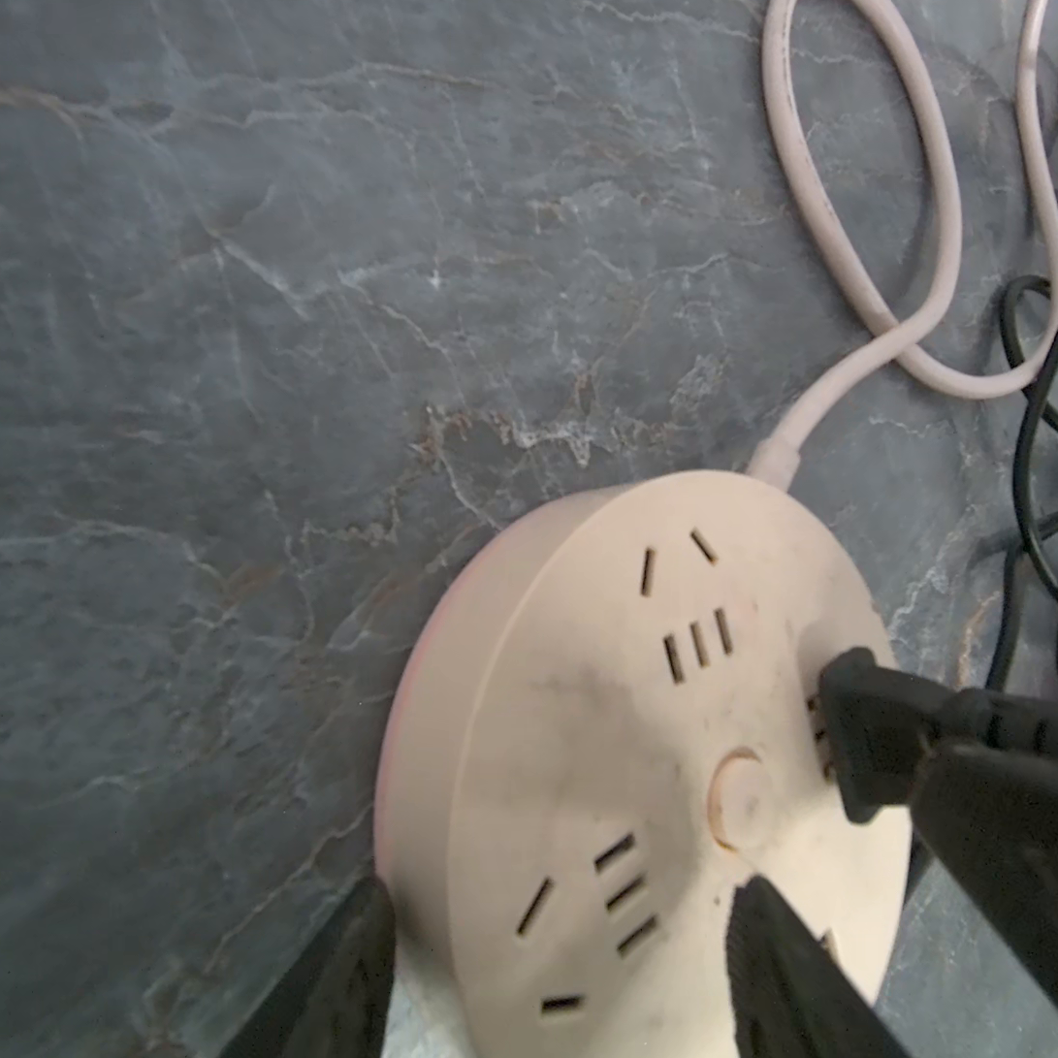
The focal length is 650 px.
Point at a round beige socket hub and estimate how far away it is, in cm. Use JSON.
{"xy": [602, 762], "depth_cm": 9.6}
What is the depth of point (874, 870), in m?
0.131
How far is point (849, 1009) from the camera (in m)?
0.067
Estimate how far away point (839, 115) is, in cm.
20.4
